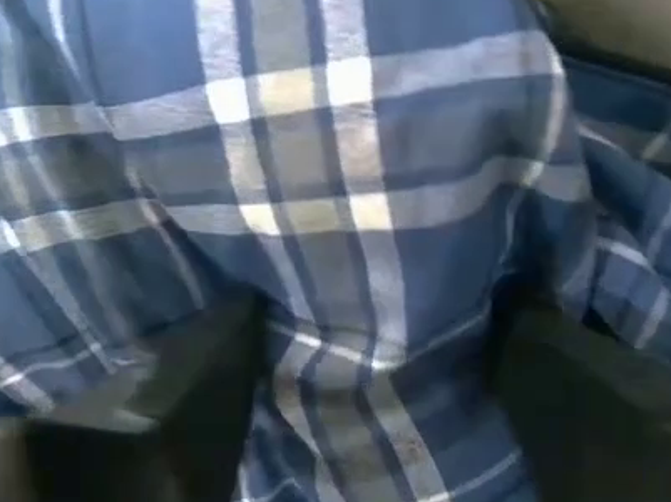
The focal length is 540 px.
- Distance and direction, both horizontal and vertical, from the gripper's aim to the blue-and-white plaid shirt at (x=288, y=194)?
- Left by 0.016 metres, up by 0.030 metres.
